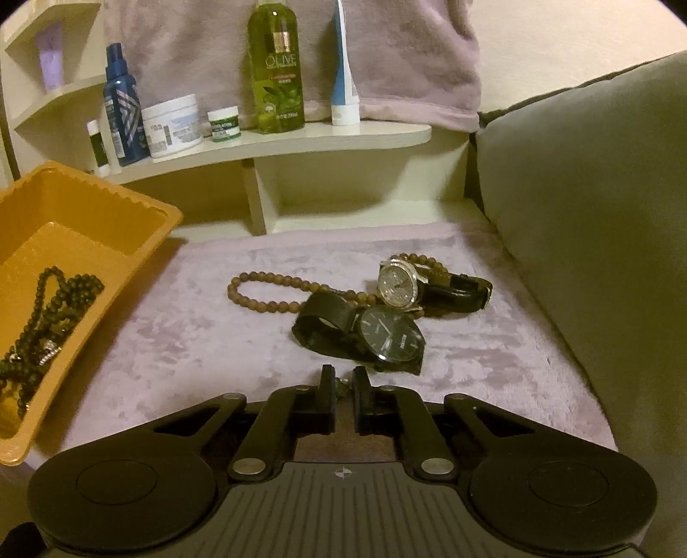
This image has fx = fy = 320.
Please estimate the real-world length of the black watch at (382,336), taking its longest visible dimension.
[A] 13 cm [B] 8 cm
B
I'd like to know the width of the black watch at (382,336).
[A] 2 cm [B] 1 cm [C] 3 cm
C
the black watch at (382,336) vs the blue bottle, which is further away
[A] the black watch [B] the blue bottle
B
